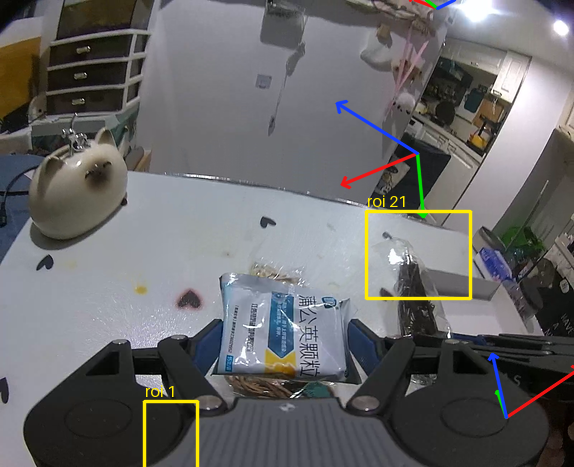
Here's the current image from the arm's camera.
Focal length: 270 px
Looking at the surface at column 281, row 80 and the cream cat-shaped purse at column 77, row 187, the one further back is the surface at column 281, row 80.
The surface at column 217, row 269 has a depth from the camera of 13.5 inches.
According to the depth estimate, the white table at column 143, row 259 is 12.4 inches from the camera.
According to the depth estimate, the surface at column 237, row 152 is 41.3 inches from the camera.
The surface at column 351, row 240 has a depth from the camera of 18.8 inches.
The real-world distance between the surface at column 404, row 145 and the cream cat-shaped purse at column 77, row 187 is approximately 53.4 inches.
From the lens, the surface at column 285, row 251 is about 15.9 inches away.
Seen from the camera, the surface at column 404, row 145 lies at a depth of 46.2 inches.
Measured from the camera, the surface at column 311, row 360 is 5.2 inches away.
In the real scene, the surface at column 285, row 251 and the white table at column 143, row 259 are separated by 8.0 inches, point to point.
